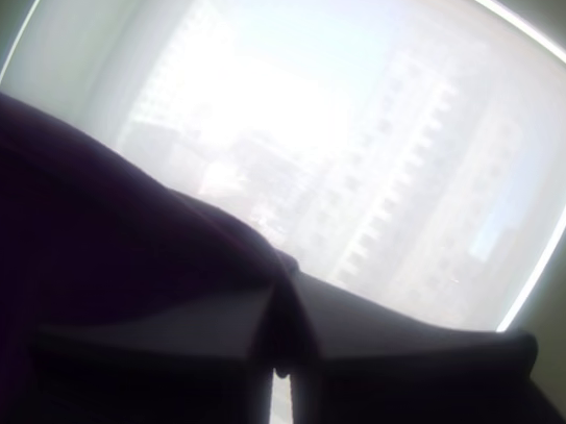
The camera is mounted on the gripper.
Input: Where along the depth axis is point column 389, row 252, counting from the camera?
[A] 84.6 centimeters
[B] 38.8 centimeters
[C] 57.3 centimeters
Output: [A] 84.6 centimeters
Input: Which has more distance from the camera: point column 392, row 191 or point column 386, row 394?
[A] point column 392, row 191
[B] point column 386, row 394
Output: [A] point column 392, row 191
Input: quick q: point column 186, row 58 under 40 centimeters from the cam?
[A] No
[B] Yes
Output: [A] No
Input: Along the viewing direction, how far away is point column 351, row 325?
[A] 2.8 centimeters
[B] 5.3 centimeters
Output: [B] 5.3 centimeters
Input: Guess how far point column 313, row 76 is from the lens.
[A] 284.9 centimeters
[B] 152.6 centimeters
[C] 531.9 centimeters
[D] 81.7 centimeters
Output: [D] 81.7 centimeters
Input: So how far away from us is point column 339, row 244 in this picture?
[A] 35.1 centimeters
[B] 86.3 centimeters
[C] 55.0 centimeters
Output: [B] 86.3 centimeters
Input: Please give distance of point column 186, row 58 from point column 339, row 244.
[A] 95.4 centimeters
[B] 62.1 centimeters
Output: [B] 62.1 centimeters
